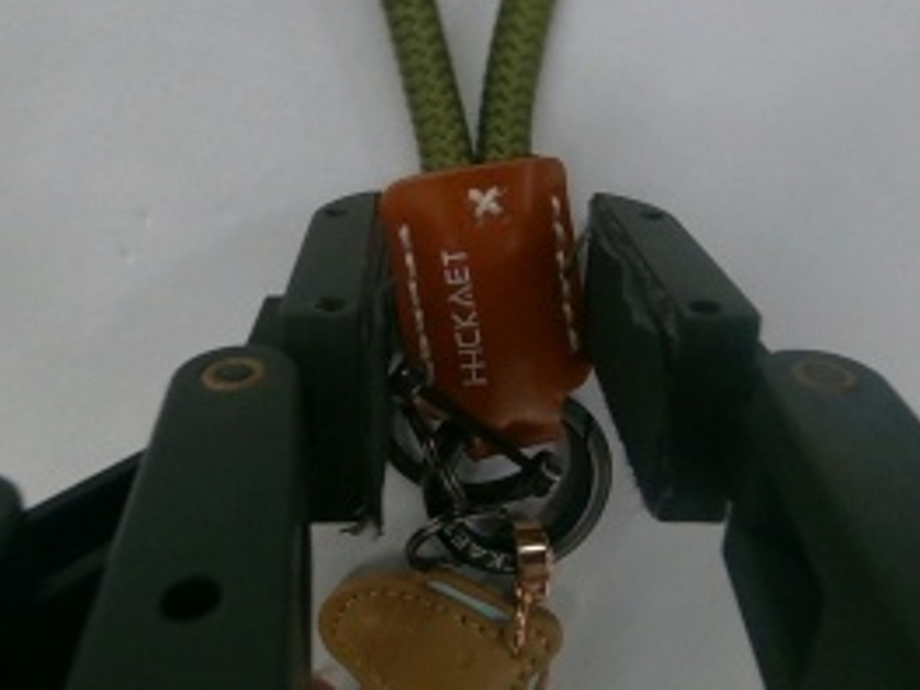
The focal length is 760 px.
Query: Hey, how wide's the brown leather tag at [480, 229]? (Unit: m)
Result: About 0.022 m.
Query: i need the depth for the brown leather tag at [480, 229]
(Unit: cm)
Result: Looks like 8.9 cm.
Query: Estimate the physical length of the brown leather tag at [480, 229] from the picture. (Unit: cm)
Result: It measures roughly 3.3 cm.
